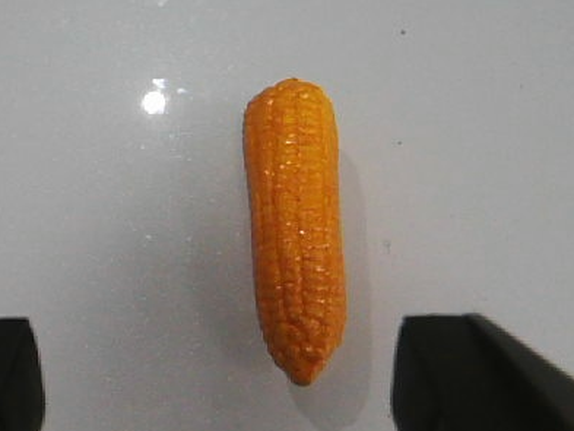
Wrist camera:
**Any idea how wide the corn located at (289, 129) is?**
Just about 1.5 in.

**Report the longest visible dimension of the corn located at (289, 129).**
I'd guess 5.3 in.

